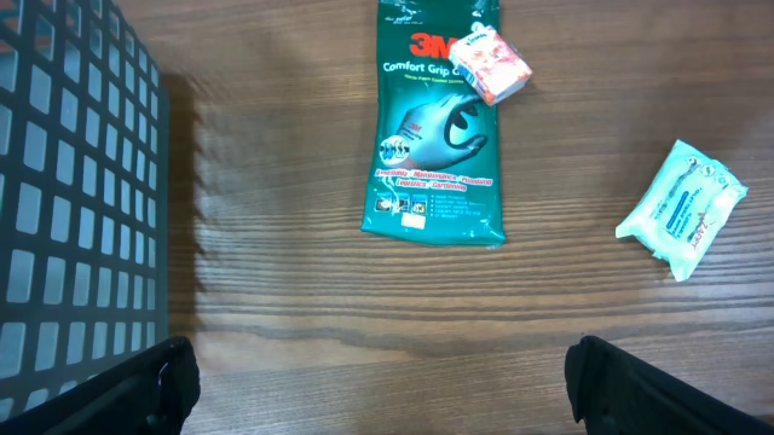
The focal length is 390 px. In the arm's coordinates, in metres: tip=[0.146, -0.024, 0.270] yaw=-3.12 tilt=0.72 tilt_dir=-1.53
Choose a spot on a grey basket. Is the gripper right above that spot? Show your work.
Grey basket: at (85, 106)
Spot straight below the gripper: (390, 333)
Error right in the image: about -0.208 m
Error up in the image: about 0.148 m
Image right, in the arm's axes = (cos(yaw), sin(yaw)) = (cos(-3.12), sin(-3.12)) = (-1.000, -0.022)
Image up, in the arm's axes = (-sin(yaw), cos(yaw)) = (0.022, -1.000)
Move = error right * image right + error up * image up = -0.208 * (-1.000, -0.022) + 0.148 * (0.022, -1.000) = (0.211, -0.143) m
Goal = tip + move = (0.146, -0.024) + (0.211, -0.143) = (0.357, -0.167) m
Length of the move = sqrt(0.211^2 + (-0.143)^2) = 0.255 m
Lined up (within 0.02 m)? 0.255 >= 0.02, so no
